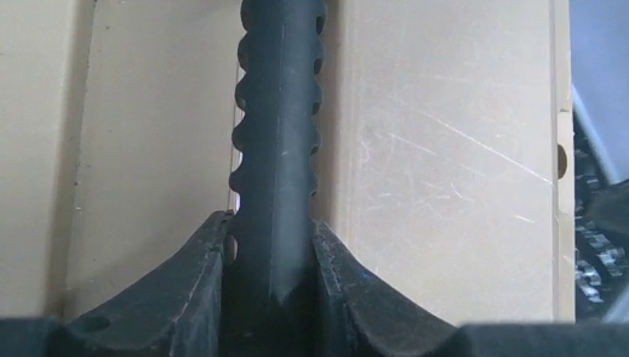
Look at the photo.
Q1. the camera and the point at 520,128 less than 90 mm apart? Answer yes or no.
A1. No.

Q2. I'd like the distance from the camera to the point at 444,147. Measure in millimetres. Answer in a sentence.
A2. In this image, the depth of the point at 444,147 is roughly 169 mm.

Q3. From where this photo was taken, how far away is the point at 302,143 (millimetres)? Answer in a sentence.
A3. The point at 302,143 lies at roughly 122 mm from the camera.

Q4. Are the camera and the point at 589,37 separated by more than 400 mm? Answer yes or no.
A4. Yes.

Q5. At what distance from the camera does the point at 354,91 appear (millimetres)? Answer in a sentence.
A5. In this image, the depth of the point at 354,91 is roughly 163 mm.

Q6. Quick one: depth of the point at 491,41 (millimetres)? Answer in a sentence.
A6. Along the camera's viewing axis, the point at 491,41 is 178 mm out.

